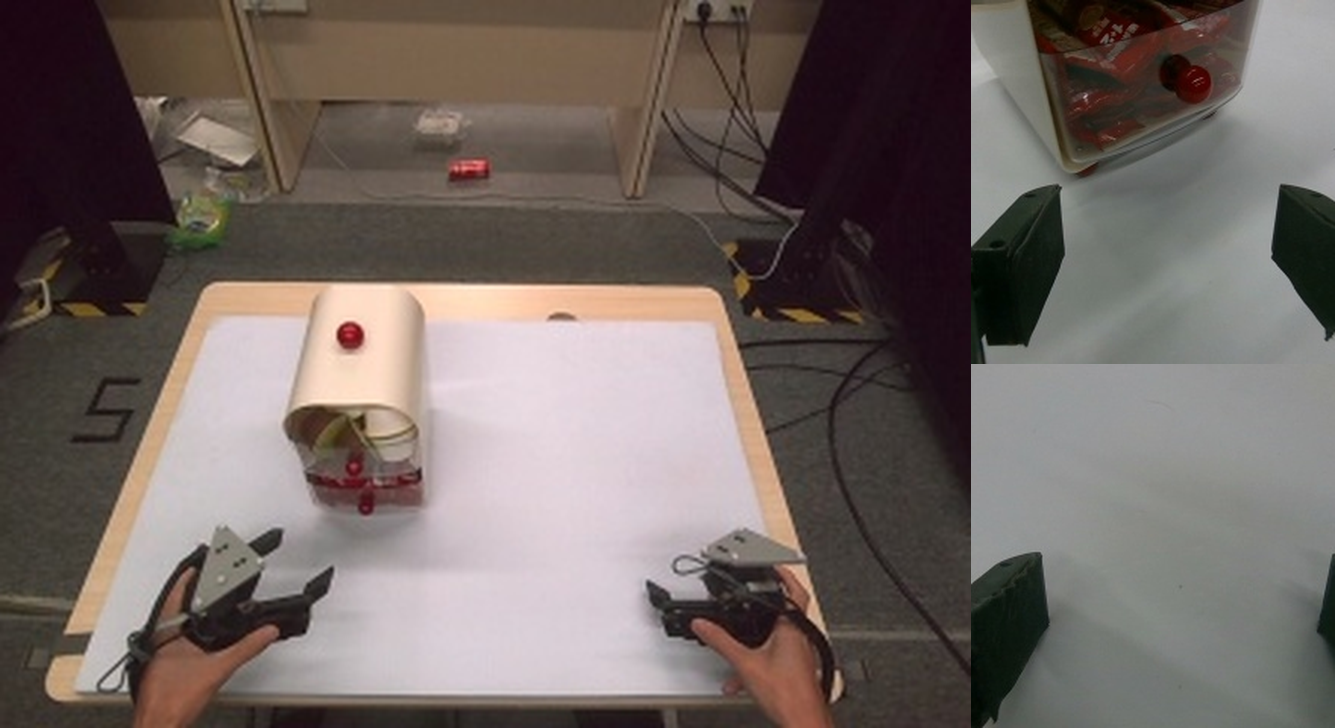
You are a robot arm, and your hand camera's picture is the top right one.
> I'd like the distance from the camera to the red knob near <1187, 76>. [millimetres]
148
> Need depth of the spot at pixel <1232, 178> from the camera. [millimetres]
189
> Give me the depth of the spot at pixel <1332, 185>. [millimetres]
185
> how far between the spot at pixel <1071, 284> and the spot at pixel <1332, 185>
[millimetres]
148
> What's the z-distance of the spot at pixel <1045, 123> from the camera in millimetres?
152
